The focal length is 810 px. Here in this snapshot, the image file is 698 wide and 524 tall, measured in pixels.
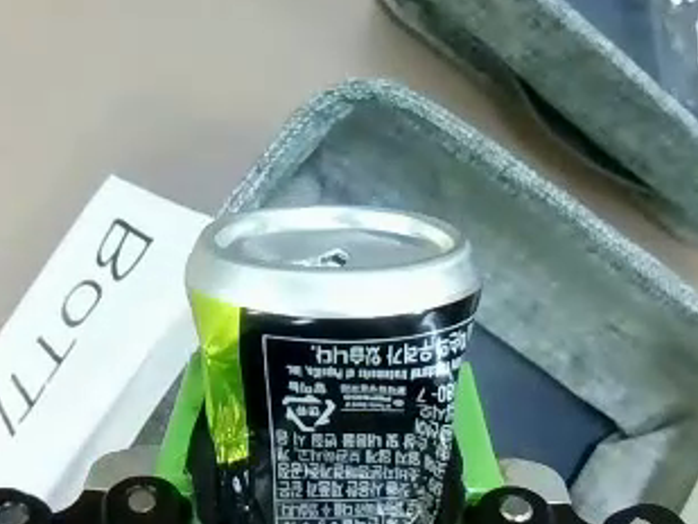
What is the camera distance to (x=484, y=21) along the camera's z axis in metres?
0.324

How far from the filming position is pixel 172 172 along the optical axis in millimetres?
346

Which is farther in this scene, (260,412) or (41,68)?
(41,68)

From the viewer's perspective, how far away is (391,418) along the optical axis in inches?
4.79

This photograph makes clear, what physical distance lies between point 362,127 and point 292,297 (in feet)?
0.614

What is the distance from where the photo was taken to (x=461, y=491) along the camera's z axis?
0.119m

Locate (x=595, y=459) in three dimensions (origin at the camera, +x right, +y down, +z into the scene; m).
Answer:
(0.114, 0.091, 0.358)

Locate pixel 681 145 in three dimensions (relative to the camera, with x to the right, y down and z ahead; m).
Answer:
(0.134, -0.046, 0.307)

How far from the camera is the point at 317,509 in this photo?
12.5cm

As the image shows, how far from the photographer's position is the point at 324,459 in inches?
4.83

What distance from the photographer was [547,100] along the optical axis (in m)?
0.355

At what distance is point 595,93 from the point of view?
315mm

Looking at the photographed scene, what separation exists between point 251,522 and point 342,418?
0.024 m

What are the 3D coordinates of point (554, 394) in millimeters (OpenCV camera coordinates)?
(94, 60, 361)

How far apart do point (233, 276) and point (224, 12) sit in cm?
27.3

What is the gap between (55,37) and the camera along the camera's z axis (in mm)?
342

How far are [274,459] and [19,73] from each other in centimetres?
27.7

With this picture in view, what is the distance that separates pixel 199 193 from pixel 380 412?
0.241m

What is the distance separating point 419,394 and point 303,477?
22 mm

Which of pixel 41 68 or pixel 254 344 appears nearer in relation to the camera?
pixel 254 344
